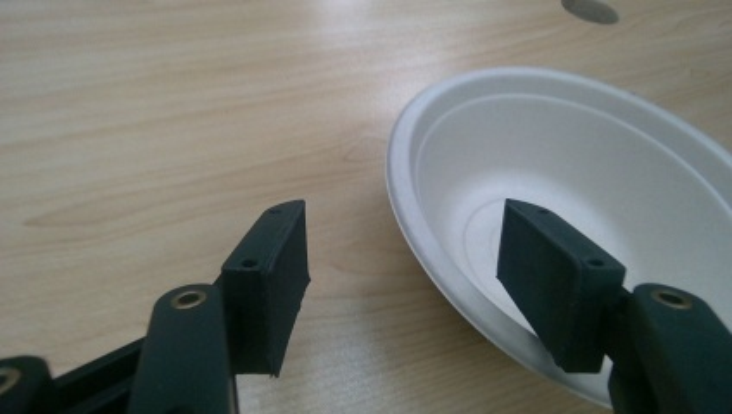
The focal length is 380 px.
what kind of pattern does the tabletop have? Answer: it has a light wood grain with soft streaks.
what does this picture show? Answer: a dark two-fingered gripper is open at the edge of an empty white bowl on a pale wooden surface.
Say the depth of point 90,176. (Unit: mm) Leave out the unit. Answer: 158
Point 202,107 — depth (mm)? Leave out the unit. Answer: 191
depth of the bowl at pixel 560,156
(Unit: mm) Leave out the unit. Answer: 159
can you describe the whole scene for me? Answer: an empty white bowl sits on a light wooden surface, partly cut off by the right side of the photo. two dark gripper fingers reach in from the bottom, with the right one overlapping the bowl and the left one over the bare surface. there's also a greyish oval spot near the top right corner.
If I'm looking through this camera, how far away is point 446,187 (mm)? Leave out the unit. Answer: 157
